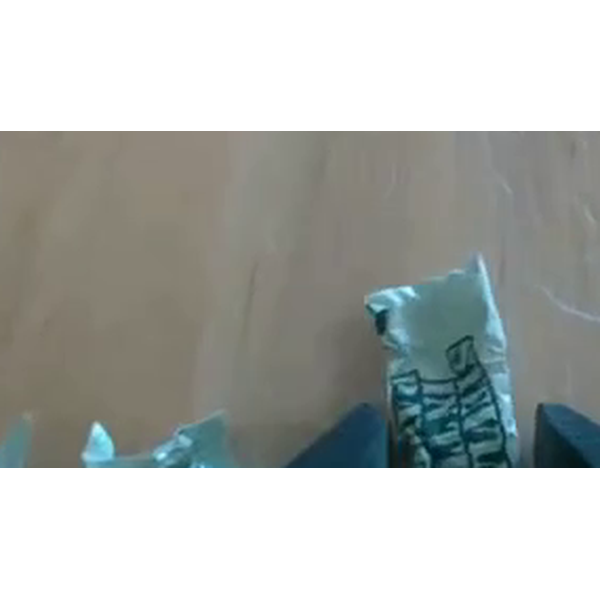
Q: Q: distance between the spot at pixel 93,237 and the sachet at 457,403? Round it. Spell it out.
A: Seven centimetres.
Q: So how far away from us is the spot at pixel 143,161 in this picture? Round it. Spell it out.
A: Thirteen centimetres.
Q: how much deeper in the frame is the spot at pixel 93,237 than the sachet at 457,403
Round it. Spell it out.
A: Three centimetres.
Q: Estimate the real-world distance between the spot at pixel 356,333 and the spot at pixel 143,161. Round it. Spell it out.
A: Five centimetres.
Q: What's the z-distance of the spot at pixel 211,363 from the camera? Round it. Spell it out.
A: Twelve centimetres.
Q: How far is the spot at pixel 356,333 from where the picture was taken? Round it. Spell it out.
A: Twelve centimetres.
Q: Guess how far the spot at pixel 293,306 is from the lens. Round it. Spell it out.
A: Twelve centimetres.
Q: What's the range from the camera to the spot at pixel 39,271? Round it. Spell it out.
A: Thirteen centimetres.
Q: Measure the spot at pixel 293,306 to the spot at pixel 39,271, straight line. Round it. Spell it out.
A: Four centimetres.
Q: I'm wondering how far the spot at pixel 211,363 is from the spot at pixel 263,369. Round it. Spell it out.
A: One centimetre.
